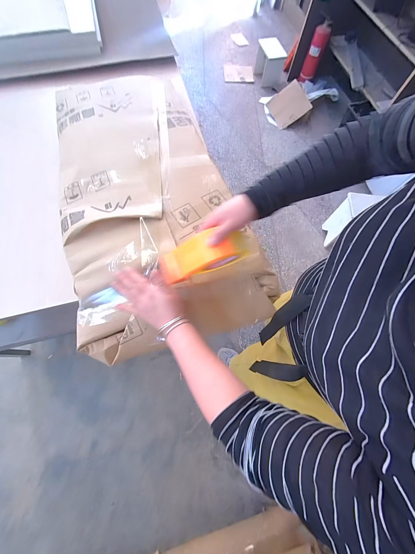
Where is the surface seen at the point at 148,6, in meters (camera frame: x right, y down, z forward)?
(-0.364, -1.670, 1.363)

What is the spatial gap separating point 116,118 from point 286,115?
5.634 ft

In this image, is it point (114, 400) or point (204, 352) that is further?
point (114, 400)

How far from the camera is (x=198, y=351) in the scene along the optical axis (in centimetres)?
37.4

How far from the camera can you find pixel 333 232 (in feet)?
4.59

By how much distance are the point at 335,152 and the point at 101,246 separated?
0.50 meters

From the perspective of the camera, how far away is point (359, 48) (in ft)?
5.60

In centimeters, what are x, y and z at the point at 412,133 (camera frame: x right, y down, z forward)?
(24.0, -16.8, 25.8)

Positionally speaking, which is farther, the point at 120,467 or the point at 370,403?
the point at 120,467

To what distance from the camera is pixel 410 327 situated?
0.540 feet

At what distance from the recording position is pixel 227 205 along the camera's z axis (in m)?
0.39

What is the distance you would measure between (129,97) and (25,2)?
3.948 ft

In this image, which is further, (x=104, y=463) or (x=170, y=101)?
(x=104, y=463)

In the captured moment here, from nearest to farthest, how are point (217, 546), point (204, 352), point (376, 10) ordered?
1. point (204, 352)
2. point (217, 546)
3. point (376, 10)

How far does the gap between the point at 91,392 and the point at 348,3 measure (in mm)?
2996

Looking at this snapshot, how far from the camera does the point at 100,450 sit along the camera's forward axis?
105.5cm

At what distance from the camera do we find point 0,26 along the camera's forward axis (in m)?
1.21

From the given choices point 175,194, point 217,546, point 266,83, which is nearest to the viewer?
point 175,194

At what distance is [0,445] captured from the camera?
1040 mm

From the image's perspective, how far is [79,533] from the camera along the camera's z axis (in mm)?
944

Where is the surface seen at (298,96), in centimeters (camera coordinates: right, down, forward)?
(72.6, -144.5, 176.4)

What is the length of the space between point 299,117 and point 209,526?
258.6 cm

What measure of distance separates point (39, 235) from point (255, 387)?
2.619ft
